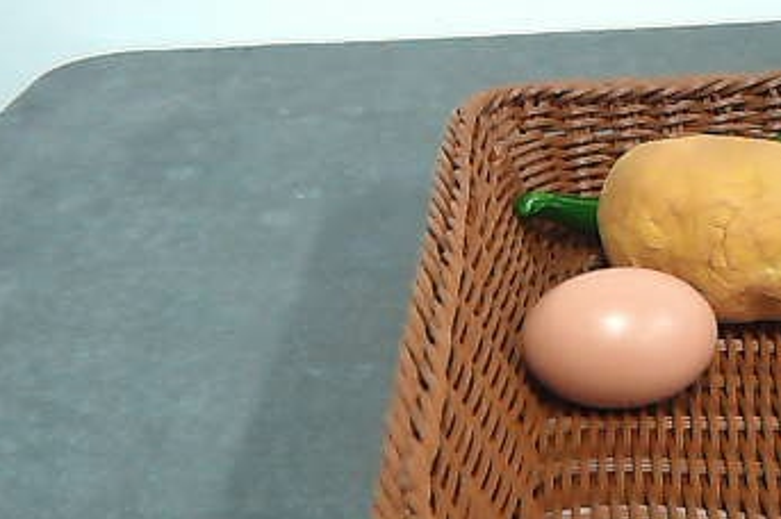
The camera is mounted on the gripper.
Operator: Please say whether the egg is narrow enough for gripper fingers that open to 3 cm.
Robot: No.
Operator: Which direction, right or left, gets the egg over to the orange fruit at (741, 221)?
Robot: Right.
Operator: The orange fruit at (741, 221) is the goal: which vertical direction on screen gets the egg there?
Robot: Up.
